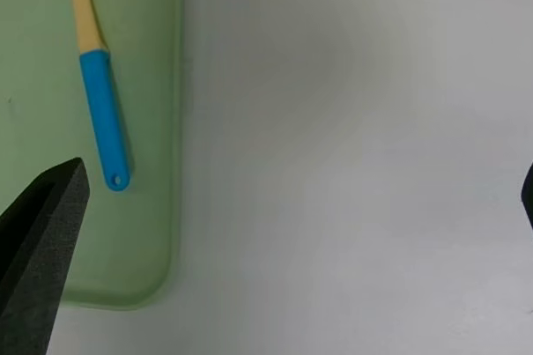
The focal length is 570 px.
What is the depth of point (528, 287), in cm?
29.2
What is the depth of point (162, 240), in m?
0.33
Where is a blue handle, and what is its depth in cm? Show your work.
Location: (94, 59)
Opposite edges: (93, 51), (118, 190)
Size in pixels = √((118 − 93)² + (190 − 51)²) = 141 px
Actual size ≈ 7.6 cm
Depth = focal length × actual size / size in pixels = 570 × 7.6 / 141 = 30.7 cm
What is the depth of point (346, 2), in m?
0.30
